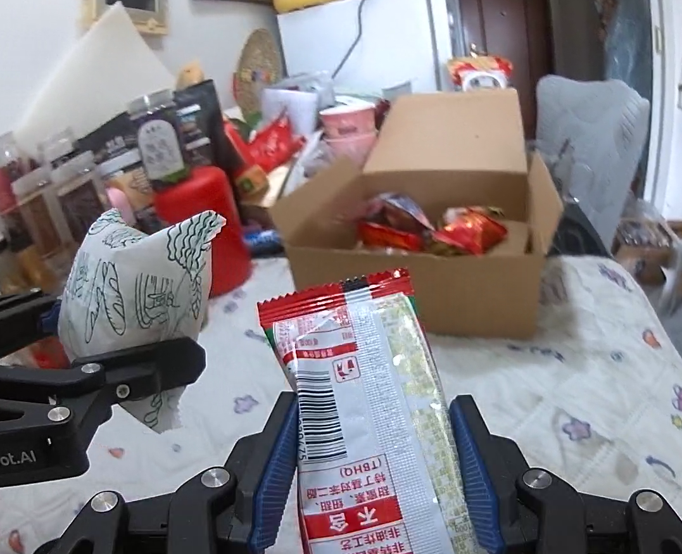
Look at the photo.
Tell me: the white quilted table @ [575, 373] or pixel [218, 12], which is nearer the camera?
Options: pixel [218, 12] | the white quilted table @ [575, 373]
the white quilted table @ [575, 373]
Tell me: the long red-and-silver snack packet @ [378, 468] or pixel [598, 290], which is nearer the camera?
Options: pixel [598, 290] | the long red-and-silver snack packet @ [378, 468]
the long red-and-silver snack packet @ [378, 468]
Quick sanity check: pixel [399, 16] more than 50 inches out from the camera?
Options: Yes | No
No
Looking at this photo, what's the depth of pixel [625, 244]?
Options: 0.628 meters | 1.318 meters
1.318 meters
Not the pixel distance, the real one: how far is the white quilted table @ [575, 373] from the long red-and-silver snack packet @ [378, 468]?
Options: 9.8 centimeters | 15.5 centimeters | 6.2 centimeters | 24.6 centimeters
24.6 centimeters
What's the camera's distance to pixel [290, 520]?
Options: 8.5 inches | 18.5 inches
8.5 inches
